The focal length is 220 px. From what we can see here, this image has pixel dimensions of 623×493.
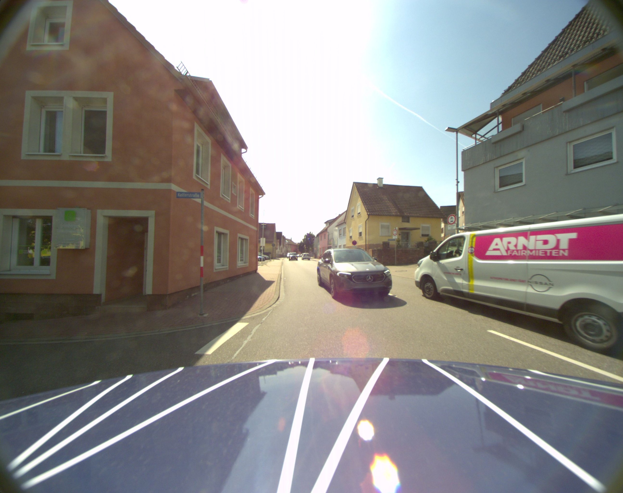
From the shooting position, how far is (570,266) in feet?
10.9

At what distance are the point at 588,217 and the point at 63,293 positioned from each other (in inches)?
633

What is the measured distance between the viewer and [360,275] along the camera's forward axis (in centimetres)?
718

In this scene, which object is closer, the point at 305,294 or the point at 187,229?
the point at 187,229

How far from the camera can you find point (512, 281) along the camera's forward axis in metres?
4.14

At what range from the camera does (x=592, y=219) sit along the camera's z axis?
309 inches

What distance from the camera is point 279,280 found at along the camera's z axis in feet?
41.1

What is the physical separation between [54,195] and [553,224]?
15.5 metres

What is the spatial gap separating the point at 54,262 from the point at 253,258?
9569 millimetres

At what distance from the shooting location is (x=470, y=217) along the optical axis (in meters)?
12.0

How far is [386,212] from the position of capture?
23.3 metres

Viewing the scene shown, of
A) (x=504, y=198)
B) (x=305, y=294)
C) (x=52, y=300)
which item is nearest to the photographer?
(x=52, y=300)

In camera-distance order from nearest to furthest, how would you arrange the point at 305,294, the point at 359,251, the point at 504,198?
the point at 305,294, the point at 504,198, the point at 359,251

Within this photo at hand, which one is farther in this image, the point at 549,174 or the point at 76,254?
the point at 549,174

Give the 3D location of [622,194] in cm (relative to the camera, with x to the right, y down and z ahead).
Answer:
(1024, -179, 722)

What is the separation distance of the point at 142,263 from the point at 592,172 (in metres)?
14.5

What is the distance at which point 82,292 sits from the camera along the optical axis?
5.12m

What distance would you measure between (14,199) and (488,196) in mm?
16962

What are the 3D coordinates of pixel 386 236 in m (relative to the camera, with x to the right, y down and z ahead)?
(8.13, -1.40, 24.05)

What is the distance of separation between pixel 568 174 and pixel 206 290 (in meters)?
14.4

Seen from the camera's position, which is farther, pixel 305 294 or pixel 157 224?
pixel 305 294

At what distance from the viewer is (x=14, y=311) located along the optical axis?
487 centimetres

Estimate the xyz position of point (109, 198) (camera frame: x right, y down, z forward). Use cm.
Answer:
(-457, -112, 491)
